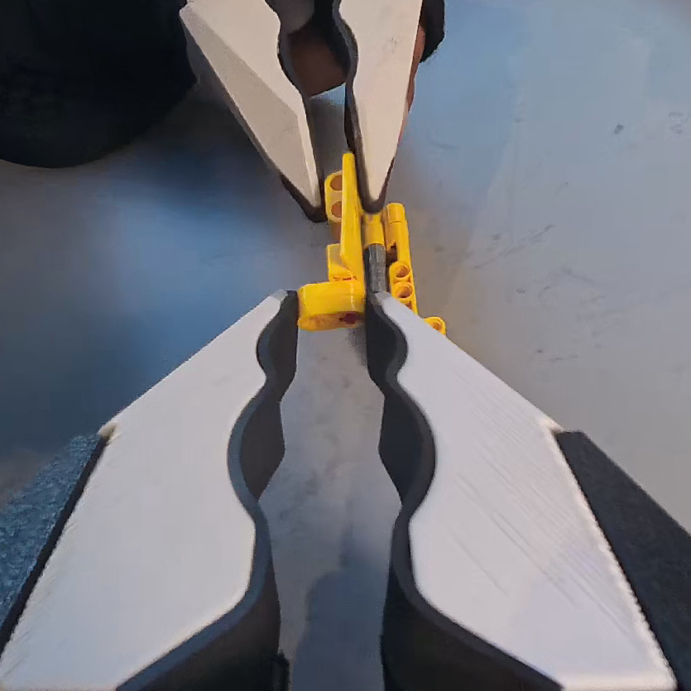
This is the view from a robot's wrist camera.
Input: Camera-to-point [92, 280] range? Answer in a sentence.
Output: Point [92, 280] appears at a camera distance of 274 millimeters.
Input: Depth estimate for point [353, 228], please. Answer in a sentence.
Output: The depth of point [353, 228] is 153 millimeters.
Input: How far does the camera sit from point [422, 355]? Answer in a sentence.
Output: From the viewpoint of this photo, point [422, 355] is 113 millimeters away.
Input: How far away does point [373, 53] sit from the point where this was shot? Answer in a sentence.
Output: Point [373, 53] is at a depth of 172 millimeters.
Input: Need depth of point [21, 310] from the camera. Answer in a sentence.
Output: The z-distance from the camera to point [21, 310] is 274 millimeters.
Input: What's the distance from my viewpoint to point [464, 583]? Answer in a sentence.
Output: In this image, the depth of point [464, 583] is roughly 72 millimeters.
